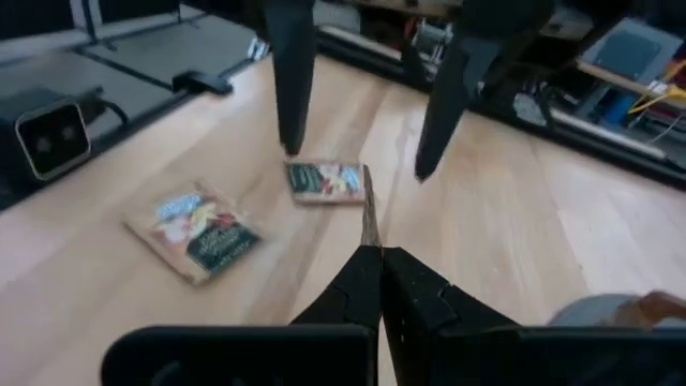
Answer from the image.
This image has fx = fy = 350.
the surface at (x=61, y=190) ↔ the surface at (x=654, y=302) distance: 15.6 inches
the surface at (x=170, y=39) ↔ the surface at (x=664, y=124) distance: 150.6 inches
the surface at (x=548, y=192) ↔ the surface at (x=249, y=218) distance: 14.3 inches
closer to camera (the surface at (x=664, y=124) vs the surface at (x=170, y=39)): the surface at (x=170, y=39)
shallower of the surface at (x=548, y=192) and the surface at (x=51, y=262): the surface at (x=51, y=262)
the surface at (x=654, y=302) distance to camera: 8.7 inches
